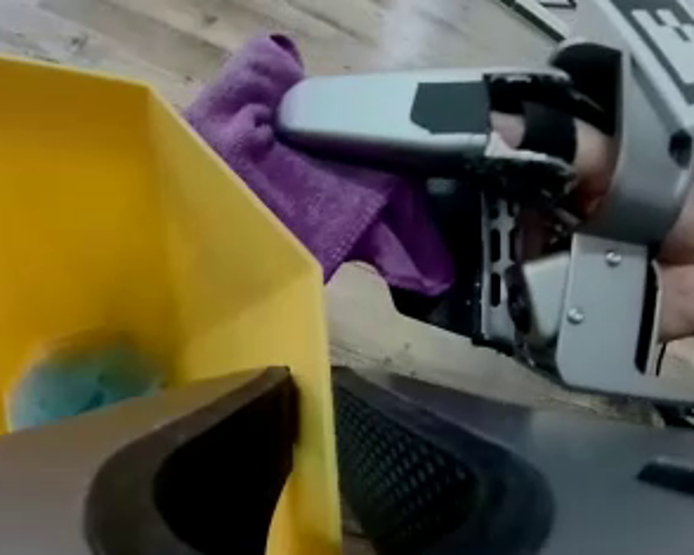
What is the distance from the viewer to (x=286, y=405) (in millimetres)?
108

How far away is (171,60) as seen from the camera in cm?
47.0

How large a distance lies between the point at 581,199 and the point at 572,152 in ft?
0.057

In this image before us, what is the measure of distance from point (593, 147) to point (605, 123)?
0.013 metres

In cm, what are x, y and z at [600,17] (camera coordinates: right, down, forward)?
(9.6, -8.7, 9.4)

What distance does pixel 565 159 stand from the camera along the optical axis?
109mm

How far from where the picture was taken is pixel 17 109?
10.8cm

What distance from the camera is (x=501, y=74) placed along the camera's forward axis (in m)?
0.103

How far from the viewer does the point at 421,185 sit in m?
0.145

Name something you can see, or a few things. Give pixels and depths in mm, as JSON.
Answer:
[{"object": "cloth", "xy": [341, 194], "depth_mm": 132}]

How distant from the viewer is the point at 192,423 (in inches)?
2.74

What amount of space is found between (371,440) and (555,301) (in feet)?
0.239

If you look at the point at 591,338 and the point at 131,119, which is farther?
the point at 131,119

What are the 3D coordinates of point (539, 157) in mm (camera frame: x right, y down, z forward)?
(65, -37, 108)

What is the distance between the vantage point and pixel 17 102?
107 millimetres

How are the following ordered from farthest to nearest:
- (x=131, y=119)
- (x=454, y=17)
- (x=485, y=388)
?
(x=454, y=17) → (x=485, y=388) → (x=131, y=119)

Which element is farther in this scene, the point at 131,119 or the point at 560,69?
the point at 131,119

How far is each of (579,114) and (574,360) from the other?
0.083m
